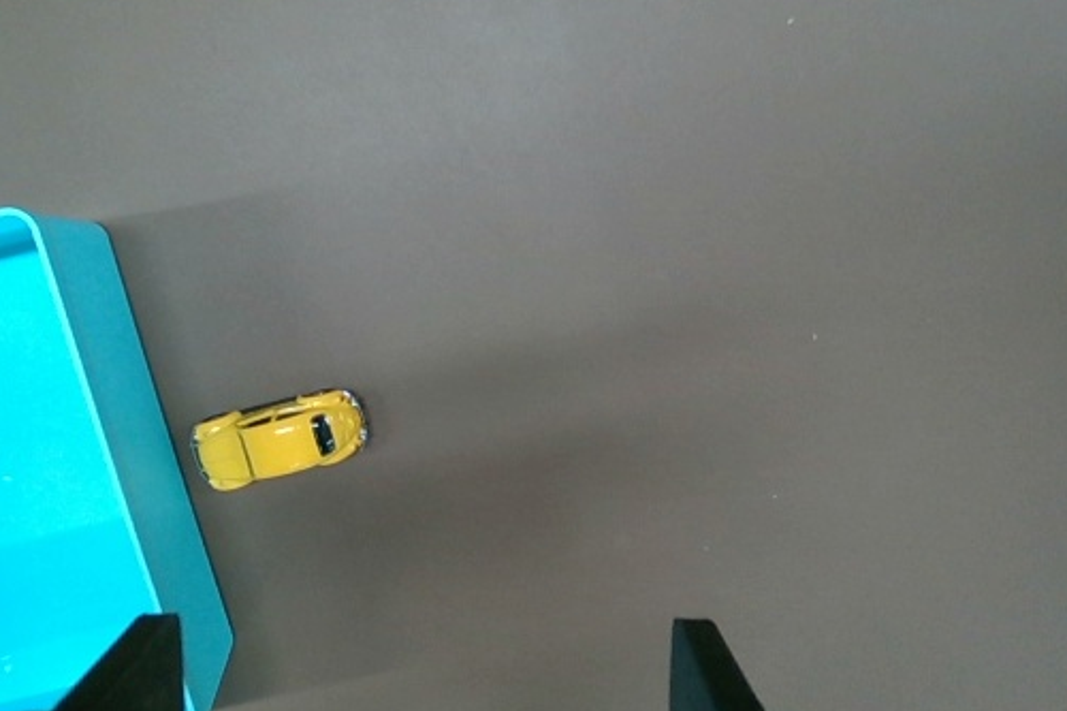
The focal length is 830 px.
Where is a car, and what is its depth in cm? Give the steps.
Pixel: (242, 447)
Opposite edges: (197, 459), (366, 416)
Apparent size = sqrt((366 - 197)^2 + (459 - 416)^2) = 174 px
True size ≈ 10.9 cm
Depth = focal length * true size / apparent size = 830 * 10.9 / 174 = 52.0 cm
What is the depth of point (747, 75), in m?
0.508
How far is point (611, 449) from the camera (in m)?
0.545
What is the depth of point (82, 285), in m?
0.451
